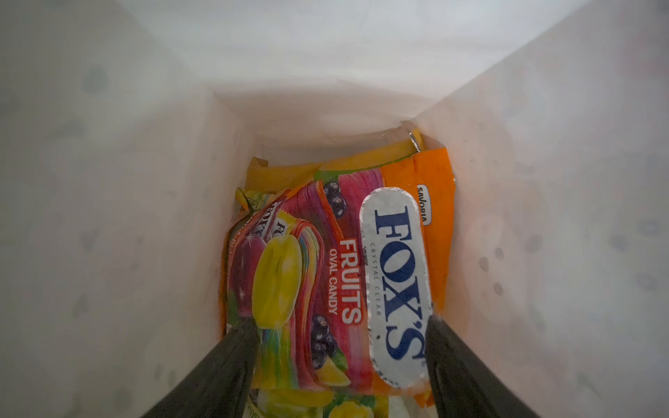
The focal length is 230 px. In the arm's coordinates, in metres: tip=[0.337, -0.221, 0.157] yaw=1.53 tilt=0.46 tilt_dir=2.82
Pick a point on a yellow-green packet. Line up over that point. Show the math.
Yellow-green packet: at (347, 405)
Going straight down, the gripper lands at: (325, 290)
Error right in the picture: about 0.014 m
Error up in the picture: about -0.072 m
Picture right, in the arm's axes = (cos(yaw), sin(yaw)) = (cos(1.53), sin(1.53)) = (0.041, 0.999)
Picture up, in the arm's axes = (-sin(yaw), cos(yaw)) = (-0.999, 0.041)
Move = error right * picture right + error up * picture up = 0.014 * (0.041, 0.999) + (-0.072) * (-0.999, 0.041) = (0.073, 0.011) m
New position = tip + move = (0.337, -0.221) + (0.073, 0.011) = (0.410, -0.210) m
Length of the move = sqrt(0.073^2 + 0.011^2) = 0.074 m
Lined up before moving (within 0.02 m)? 0.074 >= 0.02, so no
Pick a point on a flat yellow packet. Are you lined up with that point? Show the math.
Flat yellow packet: at (326, 166)
Going straight down, the gripper lands at: (325, 290)
Error right in the picture: about 0.004 m
Error up in the picture: about 0.071 m
Picture right, in the arm's axes = (cos(yaw), sin(yaw)) = (cos(1.53), sin(1.53)) = (0.041, 0.999)
Picture up, in the arm's axes = (-sin(yaw), cos(yaw)) = (-0.999, 0.041)
Move = error right * picture right + error up * picture up = 0.004 * (0.041, 0.999) + 0.071 * (-0.999, 0.041) = (-0.071, 0.007) m
New position = tip + move = (0.337, -0.221) + (-0.071, 0.007) = (0.266, -0.214) m
Length of the move = sqrt((-0.071)^2 + 0.007^2) = 0.071 m
Lined up (within 0.02 m)? 0.071 >= 0.02, so no
